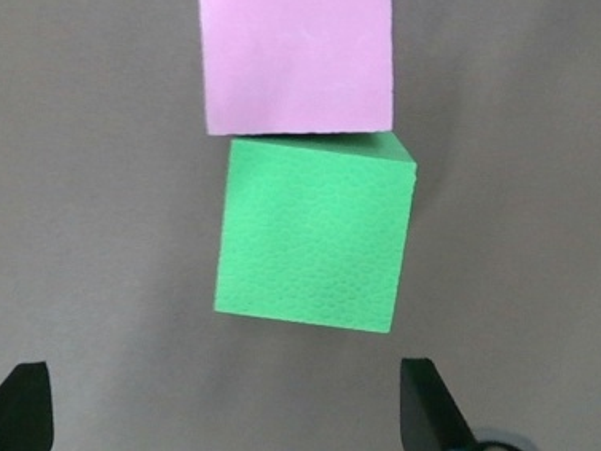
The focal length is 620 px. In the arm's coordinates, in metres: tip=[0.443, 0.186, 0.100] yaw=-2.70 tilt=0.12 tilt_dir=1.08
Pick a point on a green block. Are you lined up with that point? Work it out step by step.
Green block: at (314, 233)
Where the gripper would land: (244, 307)
Gap right in the image ~ 0.023 m
Gap up in the image ~ 0.026 m
Image right, in the arm's axes = (cos(yaw), sin(yaw)) = (cos(-2.70), sin(-2.70)) = (-0.904, -0.427)
Image up, in the arm's axes = (-sin(yaw), cos(yaw)) = (0.427, -0.904)
Move = gap right * image right + gap up * image up = 0.023 * (-0.904, -0.427) + 0.026 * (0.427, -0.904) = (-0.010, -0.033) m
New position = tip + move = (0.443, 0.186) + (-0.010, -0.033) = (0.433, 0.153) m
Distance to move = sqrt((-0.010)**2 + (-0.033)**2) = 0.034 m
Lined up (within 0.02 m)? 0.034 >= 0.02, so no
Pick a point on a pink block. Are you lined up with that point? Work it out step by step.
Pink block: at (295, 31)
Where the gripper would land: (244, 307)
Gap right in the image ~ 0.017 m
Gap up in the image ~ 0.089 m
Image right, in the arm's axes = (cos(yaw), sin(yaw)) = (cos(-2.70), sin(-2.70)) = (-0.904, -0.427)
Image up, in the arm's axes = (-sin(yaw), cos(yaw)) = (0.427, -0.904)
Move = gap right * image right + gap up * image up = 0.017 * (-0.904, -0.427) + 0.089 * (0.427, -0.904) = (0.023, -0.088) m
New position = tip + move = (0.443, 0.186) + (0.023, -0.088) = (0.466, 0.098) m
Distance to move = sqrt(0.023**2 + (-0.088)**2) = 0.091 m
Lined up (within 0.02 m)? 0.091 >= 0.02, so no
